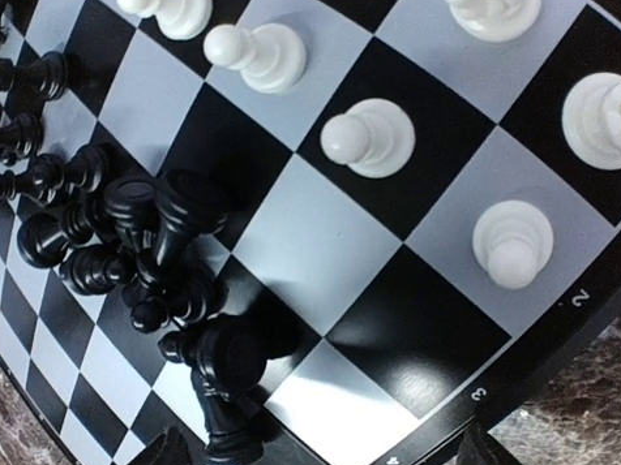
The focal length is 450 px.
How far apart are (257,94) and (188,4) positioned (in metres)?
0.031

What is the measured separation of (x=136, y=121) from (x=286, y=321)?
7.2 centimetres

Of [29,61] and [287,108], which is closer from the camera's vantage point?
[287,108]

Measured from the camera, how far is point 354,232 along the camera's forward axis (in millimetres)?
103

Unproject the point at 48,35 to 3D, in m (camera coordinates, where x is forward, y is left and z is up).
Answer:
(0.135, 0.097, 0.072)

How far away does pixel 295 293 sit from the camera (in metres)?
0.113

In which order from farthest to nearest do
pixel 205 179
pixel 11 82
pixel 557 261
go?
pixel 11 82
pixel 205 179
pixel 557 261

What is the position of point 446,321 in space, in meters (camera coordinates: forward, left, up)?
(0.099, -0.032, -0.021)

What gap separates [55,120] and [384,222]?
121 mm

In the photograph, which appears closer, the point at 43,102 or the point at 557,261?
the point at 557,261

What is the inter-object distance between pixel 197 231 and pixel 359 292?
0.042 m

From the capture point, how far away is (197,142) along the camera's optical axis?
0.378ft

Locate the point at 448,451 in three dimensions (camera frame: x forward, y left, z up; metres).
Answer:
(0.106, -0.037, -0.059)

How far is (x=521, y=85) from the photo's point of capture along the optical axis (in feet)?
0.267

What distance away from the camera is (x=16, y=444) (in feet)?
0.882

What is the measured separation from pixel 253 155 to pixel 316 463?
0.300 ft

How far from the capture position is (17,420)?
25.1 cm

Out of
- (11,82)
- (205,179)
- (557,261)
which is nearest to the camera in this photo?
(557,261)

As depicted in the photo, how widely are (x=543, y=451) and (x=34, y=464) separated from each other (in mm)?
333

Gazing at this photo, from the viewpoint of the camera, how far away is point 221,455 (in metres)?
0.114

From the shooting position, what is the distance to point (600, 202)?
8.1 cm

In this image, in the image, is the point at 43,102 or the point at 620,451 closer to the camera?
the point at 620,451

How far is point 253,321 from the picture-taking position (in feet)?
0.394
